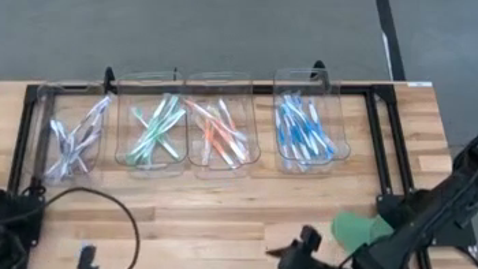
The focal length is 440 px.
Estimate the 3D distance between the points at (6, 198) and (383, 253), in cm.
72.2
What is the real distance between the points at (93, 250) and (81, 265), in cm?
2.9
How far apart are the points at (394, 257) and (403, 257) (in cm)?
1.4
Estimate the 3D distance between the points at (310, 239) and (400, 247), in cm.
18.1
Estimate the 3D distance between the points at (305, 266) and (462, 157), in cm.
30.9
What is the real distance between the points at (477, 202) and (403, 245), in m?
0.121
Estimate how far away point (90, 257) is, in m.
0.684
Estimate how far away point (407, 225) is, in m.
0.673
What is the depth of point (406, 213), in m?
0.905
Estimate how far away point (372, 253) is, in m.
0.691
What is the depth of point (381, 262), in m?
0.685
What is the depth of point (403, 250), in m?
0.676
